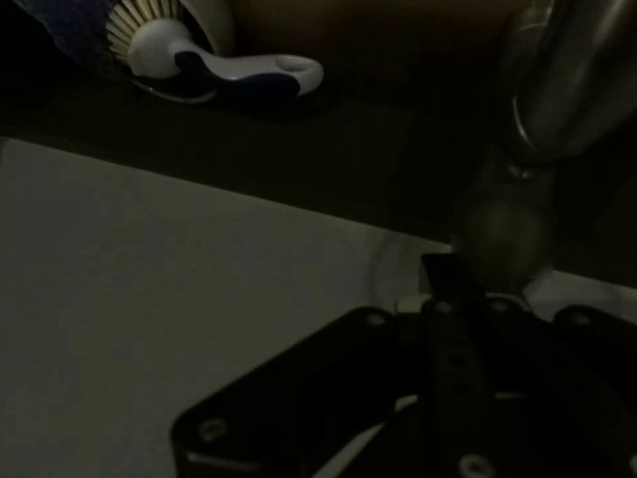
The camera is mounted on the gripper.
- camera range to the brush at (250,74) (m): 0.356
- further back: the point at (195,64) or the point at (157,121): point at (157,121)
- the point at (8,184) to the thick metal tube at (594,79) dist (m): 0.489
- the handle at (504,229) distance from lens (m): 0.219
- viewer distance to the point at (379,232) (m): 0.369
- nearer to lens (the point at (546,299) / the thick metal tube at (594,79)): thick metal tube at (594,79)
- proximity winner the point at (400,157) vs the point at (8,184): point at (400,157)
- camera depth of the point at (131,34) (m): 0.365
